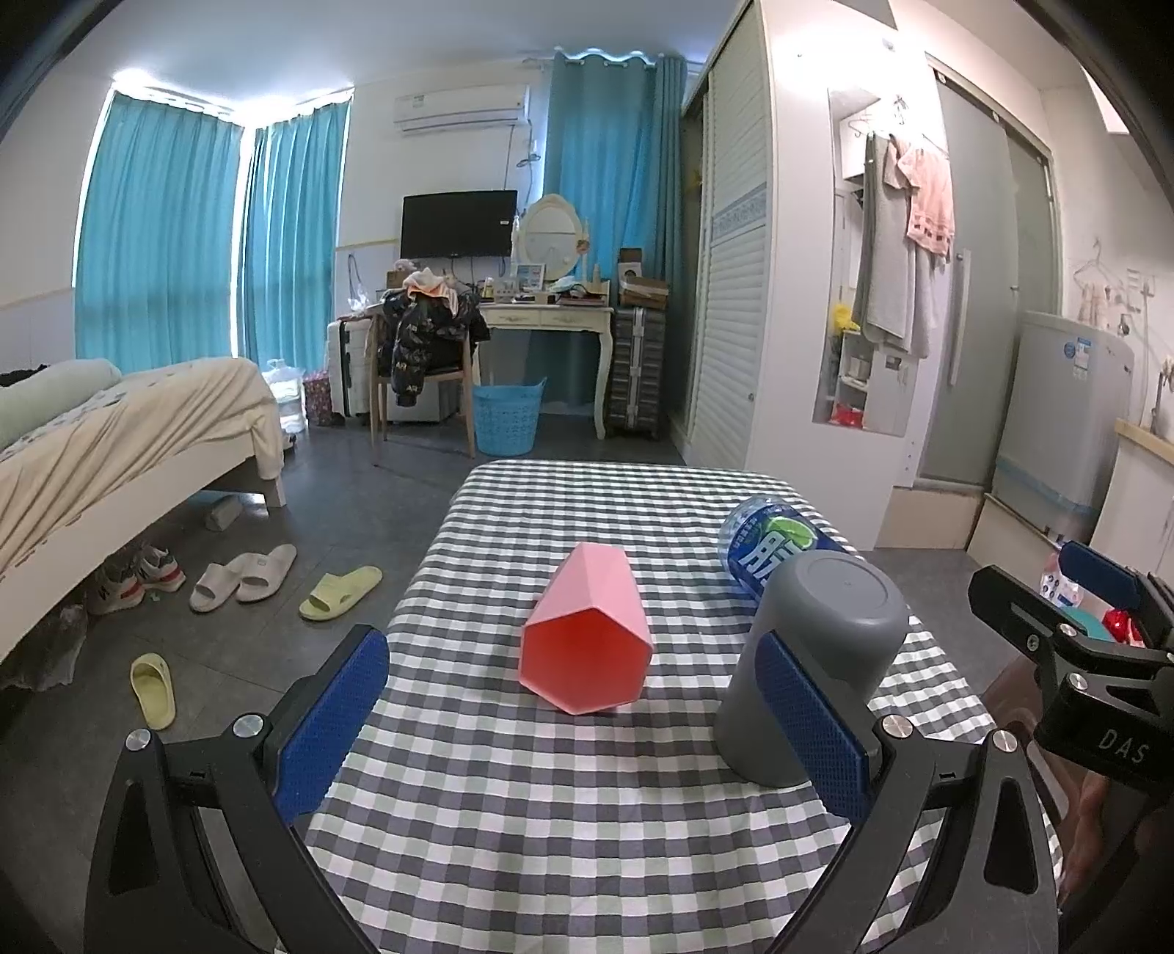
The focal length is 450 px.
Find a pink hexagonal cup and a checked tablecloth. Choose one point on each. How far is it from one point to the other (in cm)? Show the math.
Pink hexagonal cup: at (588, 632), depth ≈ 20.3 cm
Checked tablecloth: at (588, 845), depth ≈ 15.1 cm
Difference in the image plane ≈ 8.5 cm
Depth difference = 20.3 − 15.1 = 5.2 cm
Distance = √(difference in the image plane² + depth difference²) = √(8.5² + 5.2²) = 10.0 cm
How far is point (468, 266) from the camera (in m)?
2.515
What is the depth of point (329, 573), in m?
1.102
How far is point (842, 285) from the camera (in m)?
1.083
